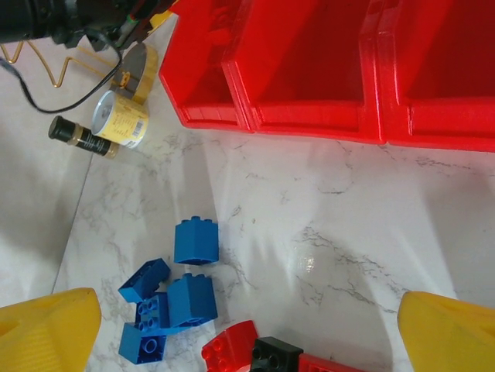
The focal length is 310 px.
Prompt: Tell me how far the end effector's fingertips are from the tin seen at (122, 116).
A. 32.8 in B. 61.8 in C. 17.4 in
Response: C

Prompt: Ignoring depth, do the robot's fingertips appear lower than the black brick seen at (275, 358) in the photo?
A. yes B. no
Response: B

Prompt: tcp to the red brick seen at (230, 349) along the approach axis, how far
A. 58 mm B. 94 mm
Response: B

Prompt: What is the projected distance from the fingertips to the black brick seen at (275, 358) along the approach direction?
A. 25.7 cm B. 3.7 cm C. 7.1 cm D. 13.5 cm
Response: C

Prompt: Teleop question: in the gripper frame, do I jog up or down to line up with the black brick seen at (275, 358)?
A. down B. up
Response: A

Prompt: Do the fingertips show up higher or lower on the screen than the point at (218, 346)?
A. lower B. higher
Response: B

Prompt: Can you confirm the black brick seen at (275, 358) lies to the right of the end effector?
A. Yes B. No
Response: A

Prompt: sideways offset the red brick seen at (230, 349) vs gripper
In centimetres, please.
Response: 1.5 cm to the left.

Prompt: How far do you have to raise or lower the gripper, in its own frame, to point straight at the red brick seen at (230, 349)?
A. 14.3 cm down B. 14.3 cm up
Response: A

